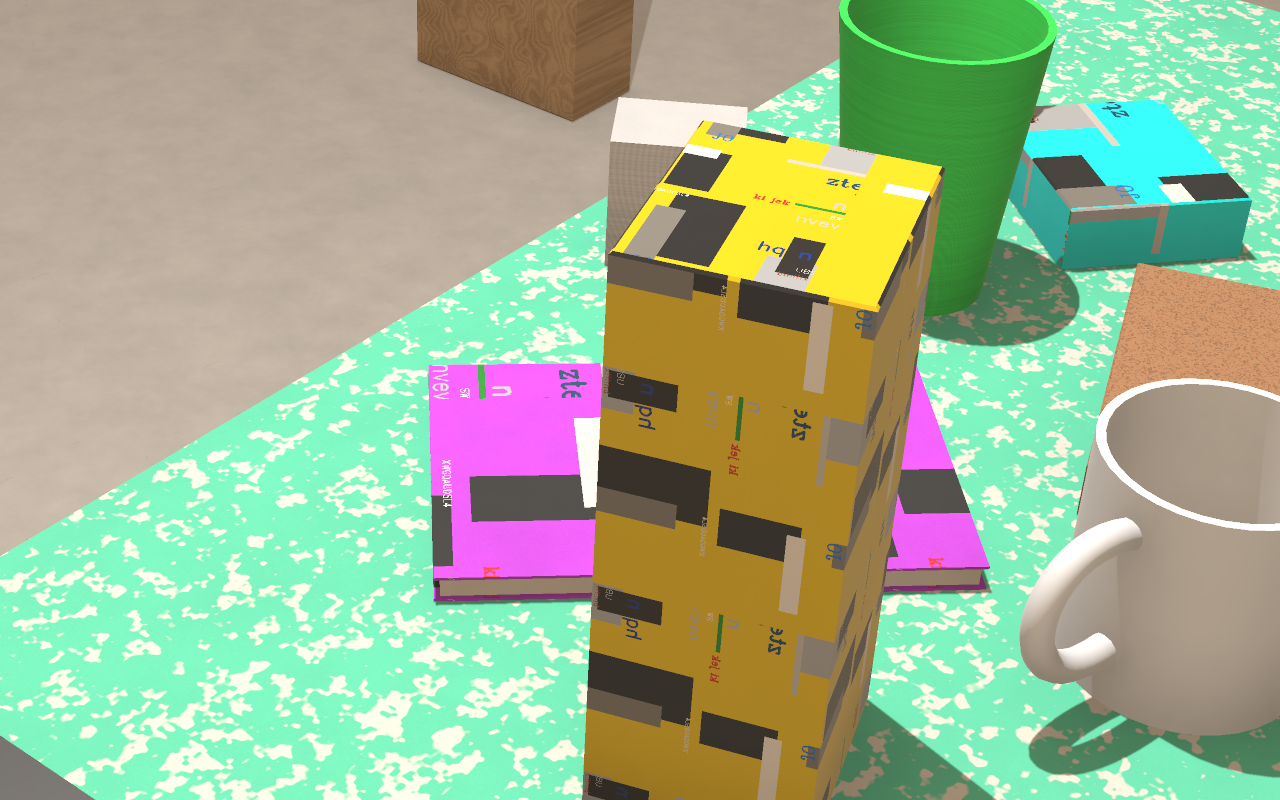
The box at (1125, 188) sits 0.850 meters from the camera.
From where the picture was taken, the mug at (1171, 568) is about 0.600 meters away.
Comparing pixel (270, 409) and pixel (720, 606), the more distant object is pixel (270, 409).
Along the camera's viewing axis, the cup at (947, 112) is 0.755 meters out.
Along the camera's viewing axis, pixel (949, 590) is 0.679 meters out.
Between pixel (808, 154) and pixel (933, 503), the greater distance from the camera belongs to pixel (933, 503).
